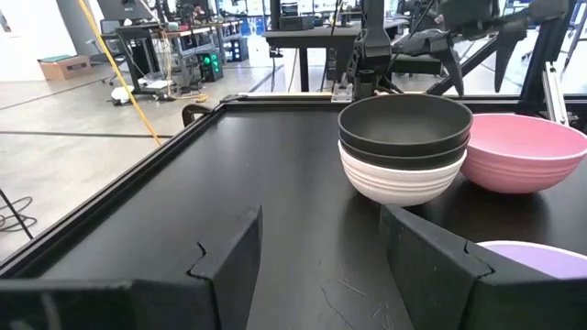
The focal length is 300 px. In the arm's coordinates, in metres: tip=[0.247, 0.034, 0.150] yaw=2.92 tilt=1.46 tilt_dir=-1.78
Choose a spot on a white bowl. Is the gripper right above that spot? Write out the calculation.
White bowl: at (404, 177)
Spot straight below the gripper: below the picture
Error right in the picture ≈ 0.094 m
Error up in the picture ≈ 0.176 m
Picture right, in the arm's axes = (cos(yaw), sin(yaw)) = (cos(2.92), sin(2.92)) = (-0.976, 0.220)
Picture up, in the arm's axes = (-sin(yaw), cos(yaw)) = (-0.220, -0.976)
Move = error right * picture right + error up * picture up = 0.094 * (-0.976, 0.220) + 0.176 * (-0.220, -0.976) = (-0.130, -0.151) m
Target = tip + move = (0.247, 0.034) + (-0.130, -0.151) = (0.117, -0.117) m
Distance to move = sqrt((-0.130)^2 + (-0.151)^2) = 0.199 m
Lined up (within 0.02 m)? 0.199 >= 0.02, so no
